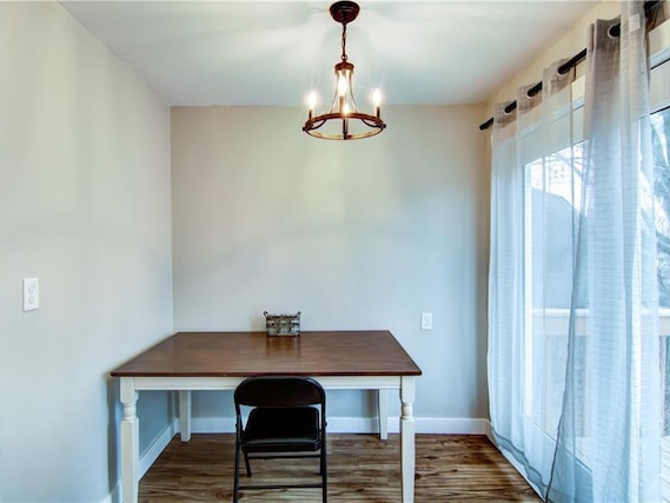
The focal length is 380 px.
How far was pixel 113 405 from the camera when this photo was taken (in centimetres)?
187

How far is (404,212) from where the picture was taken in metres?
2.68

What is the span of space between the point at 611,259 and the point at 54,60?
231 cm

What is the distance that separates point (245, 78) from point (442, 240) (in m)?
1.67

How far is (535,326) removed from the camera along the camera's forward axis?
1.92m

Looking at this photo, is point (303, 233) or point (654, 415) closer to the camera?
point (654, 415)

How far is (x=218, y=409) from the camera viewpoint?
2.67 metres

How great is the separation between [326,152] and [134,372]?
70.8 inches

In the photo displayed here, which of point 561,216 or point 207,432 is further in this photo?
point 207,432

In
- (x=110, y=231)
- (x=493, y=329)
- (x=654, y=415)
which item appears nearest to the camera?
(x=654, y=415)

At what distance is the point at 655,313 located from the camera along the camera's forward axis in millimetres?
1288

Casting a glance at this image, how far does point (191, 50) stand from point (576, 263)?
2.06 meters

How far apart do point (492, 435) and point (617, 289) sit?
1.58 m

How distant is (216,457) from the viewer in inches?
93.1

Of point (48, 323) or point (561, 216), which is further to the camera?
point (561, 216)

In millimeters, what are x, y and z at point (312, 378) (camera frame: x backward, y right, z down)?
(-1816, -111, 615)

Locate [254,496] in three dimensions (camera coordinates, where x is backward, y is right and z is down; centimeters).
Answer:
(-201, -43, 132)

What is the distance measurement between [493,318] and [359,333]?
86 centimetres

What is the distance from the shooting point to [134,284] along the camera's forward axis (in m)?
2.13

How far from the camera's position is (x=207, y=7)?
1570mm

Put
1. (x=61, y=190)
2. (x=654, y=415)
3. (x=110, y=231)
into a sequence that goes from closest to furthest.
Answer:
(x=654, y=415) → (x=61, y=190) → (x=110, y=231)

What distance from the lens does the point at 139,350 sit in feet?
7.04

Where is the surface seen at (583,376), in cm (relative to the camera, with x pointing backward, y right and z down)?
(-157, 101, 51)
